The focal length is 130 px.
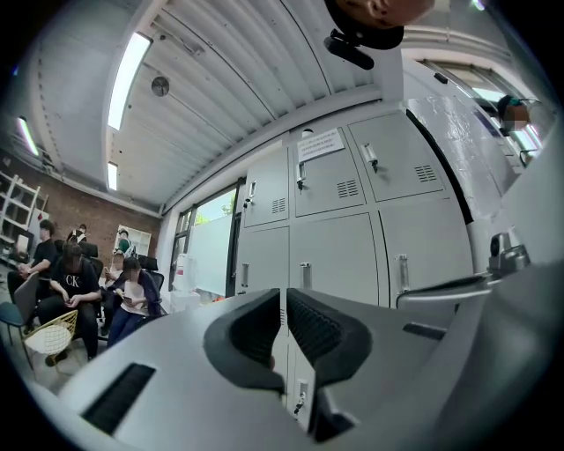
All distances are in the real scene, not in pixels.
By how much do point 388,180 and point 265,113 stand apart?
1674 mm

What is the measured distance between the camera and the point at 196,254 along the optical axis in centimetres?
247.8

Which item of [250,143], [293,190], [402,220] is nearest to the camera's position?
[402,220]

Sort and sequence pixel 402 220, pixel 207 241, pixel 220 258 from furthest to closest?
pixel 207 241
pixel 220 258
pixel 402 220

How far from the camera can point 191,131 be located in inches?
57.23

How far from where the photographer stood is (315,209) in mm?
486

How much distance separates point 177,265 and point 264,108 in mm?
2146

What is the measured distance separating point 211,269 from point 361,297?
2.371 m

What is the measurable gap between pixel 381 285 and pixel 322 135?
2.203ft

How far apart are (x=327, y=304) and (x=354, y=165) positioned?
53.0 centimetres

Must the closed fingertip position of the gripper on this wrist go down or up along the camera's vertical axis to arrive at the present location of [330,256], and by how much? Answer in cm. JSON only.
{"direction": "down", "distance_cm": 5.2}

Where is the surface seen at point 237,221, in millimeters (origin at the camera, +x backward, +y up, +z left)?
(-1983, 42, 678)

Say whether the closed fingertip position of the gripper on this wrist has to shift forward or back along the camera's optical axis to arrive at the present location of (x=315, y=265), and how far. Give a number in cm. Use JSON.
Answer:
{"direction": "forward", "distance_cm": 31.8}

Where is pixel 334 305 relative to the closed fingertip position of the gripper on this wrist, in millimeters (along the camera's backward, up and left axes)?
(39, 4, -24)

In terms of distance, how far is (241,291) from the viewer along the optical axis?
560 millimetres

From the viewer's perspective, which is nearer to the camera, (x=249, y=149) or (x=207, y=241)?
(x=249, y=149)

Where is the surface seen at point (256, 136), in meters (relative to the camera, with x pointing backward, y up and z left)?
(-1.554, 1.168, 0.327)

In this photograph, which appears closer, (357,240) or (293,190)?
(357,240)

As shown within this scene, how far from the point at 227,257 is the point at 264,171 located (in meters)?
1.607

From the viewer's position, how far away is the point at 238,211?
201.7 cm

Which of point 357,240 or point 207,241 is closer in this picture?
point 357,240

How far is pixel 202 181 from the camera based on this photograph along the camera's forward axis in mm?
2303

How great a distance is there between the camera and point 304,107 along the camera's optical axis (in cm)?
125.5

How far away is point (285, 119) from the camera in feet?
4.454

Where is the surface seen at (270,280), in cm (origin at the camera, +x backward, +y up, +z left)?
(-49.8, -22.2, 4.2)

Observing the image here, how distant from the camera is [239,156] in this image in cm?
179.7

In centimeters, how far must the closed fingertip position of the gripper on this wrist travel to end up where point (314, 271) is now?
34.6
